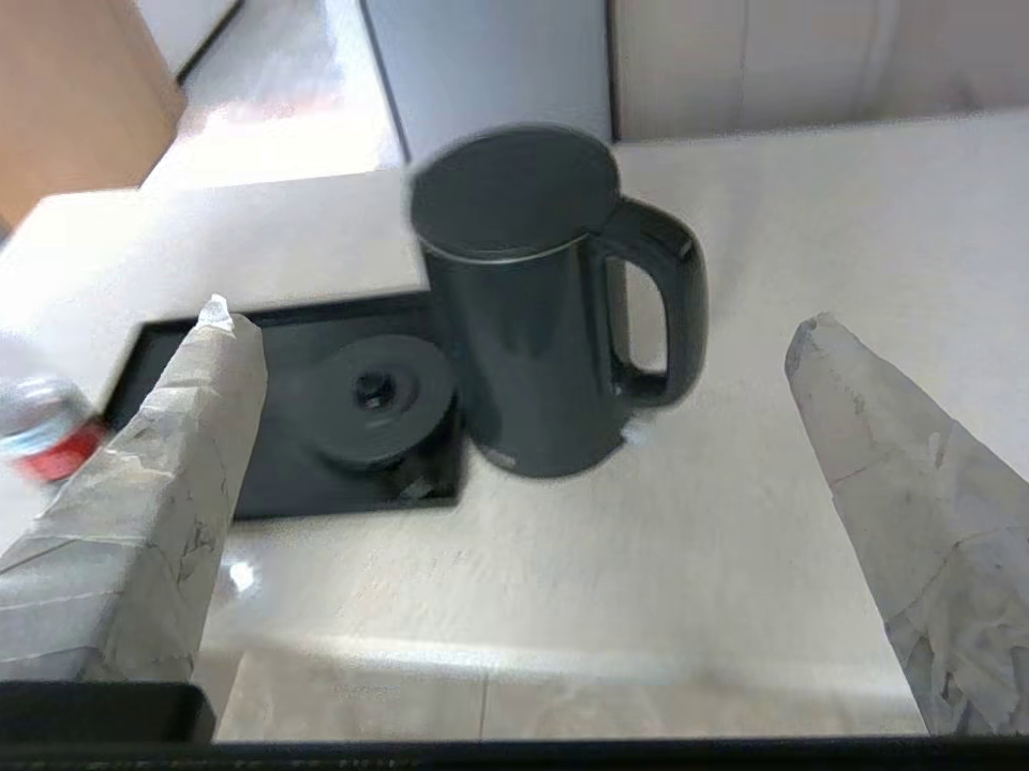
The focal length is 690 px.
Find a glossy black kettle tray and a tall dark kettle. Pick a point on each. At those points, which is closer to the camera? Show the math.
Glossy black kettle tray: pixel (299, 485), depth ≈ 56.8 cm
Tall dark kettle: pixel (523, 212), depth ≈ 36.9 cm
Depths: 36.9 < 56.8
Answer: tall dark kettle
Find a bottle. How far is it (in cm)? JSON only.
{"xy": [23, 399], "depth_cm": 47.9}
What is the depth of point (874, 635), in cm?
42.0
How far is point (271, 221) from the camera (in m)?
0.847
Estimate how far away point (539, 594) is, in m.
0.472
